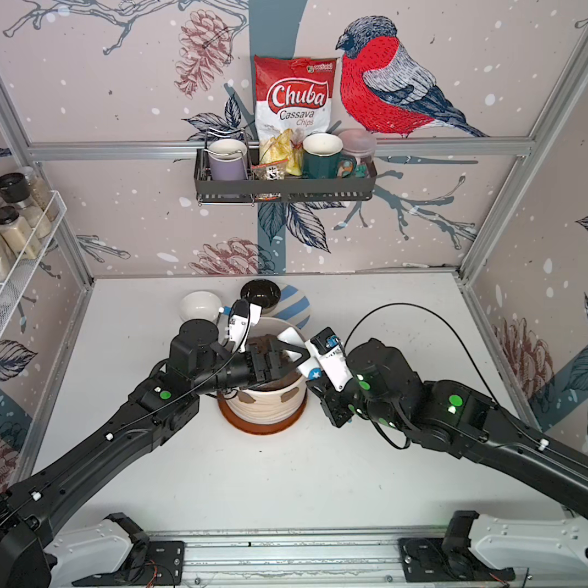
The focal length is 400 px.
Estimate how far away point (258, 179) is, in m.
0.877
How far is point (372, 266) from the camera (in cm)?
128.4
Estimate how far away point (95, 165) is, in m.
1.017
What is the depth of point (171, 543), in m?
0.762
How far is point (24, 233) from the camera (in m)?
0.791
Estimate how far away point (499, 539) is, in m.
0.595
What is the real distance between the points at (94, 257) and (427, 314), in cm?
99.2
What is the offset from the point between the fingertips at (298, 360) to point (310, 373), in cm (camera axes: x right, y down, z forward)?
2.2, 2.3, -0.3
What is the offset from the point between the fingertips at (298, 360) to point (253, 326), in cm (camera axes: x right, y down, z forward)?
-7.8, -5.8, -0.2
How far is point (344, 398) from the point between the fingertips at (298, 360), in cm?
11.9
